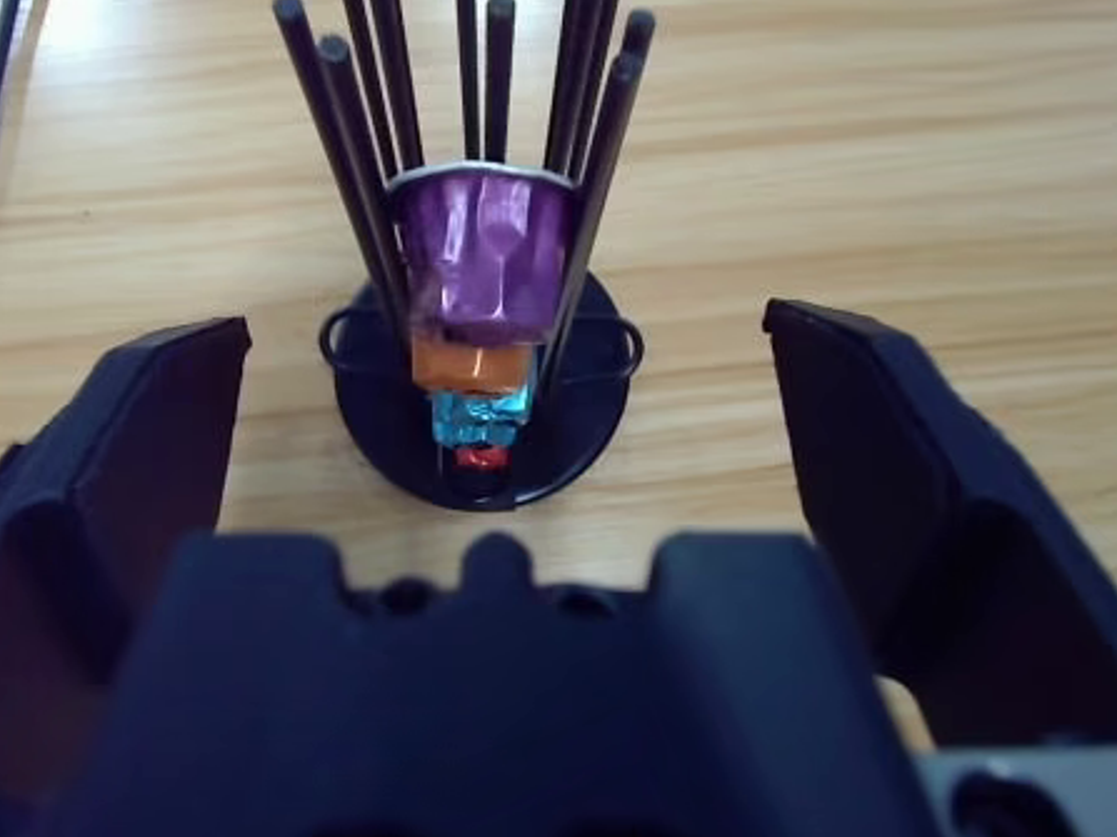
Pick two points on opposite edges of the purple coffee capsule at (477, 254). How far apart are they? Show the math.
Real size ~ 2.6 cm
Endpoints: (406, 254), (565, 254)
Size in the image = 565 - 406 = 159 px
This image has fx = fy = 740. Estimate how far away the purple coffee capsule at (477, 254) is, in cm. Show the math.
Distance from the camera = focal length * real size / size in the image = 740 * 2.6 / 159 = 12.1 cm
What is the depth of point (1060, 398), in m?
0.287
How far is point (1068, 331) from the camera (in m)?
0.296
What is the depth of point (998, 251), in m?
0.306
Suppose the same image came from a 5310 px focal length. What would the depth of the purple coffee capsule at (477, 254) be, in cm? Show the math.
Distance from the camera = focal length * real size / size in the image = 5310 * 2.6 / 159 = 86.8 cm
